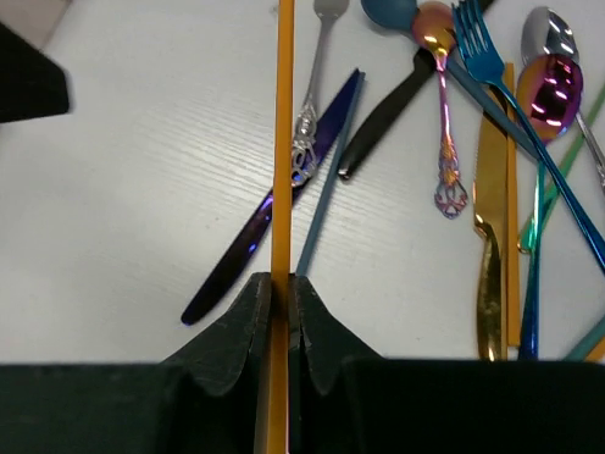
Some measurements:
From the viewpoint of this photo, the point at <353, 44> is 14 inches away.
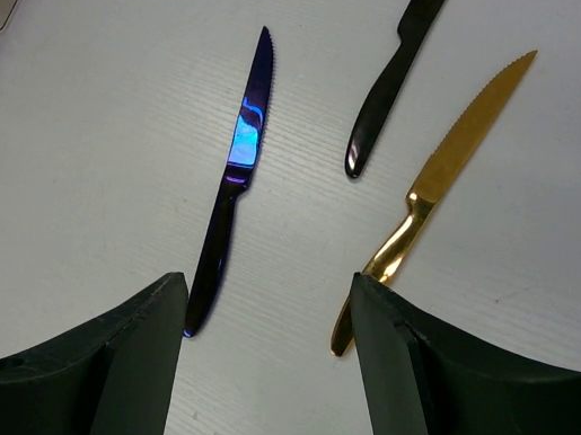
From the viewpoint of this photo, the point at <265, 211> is 11 inches away.
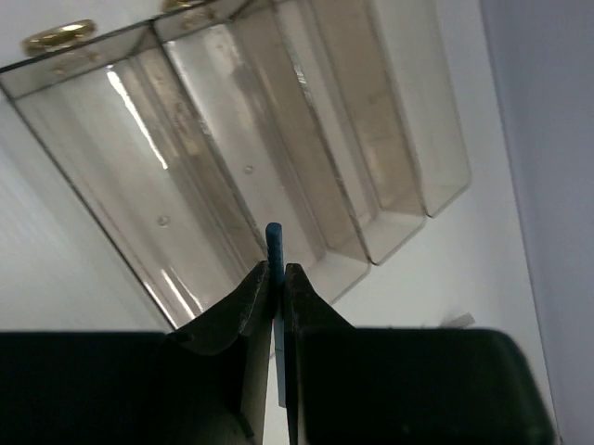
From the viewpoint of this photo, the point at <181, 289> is 11 inches away.
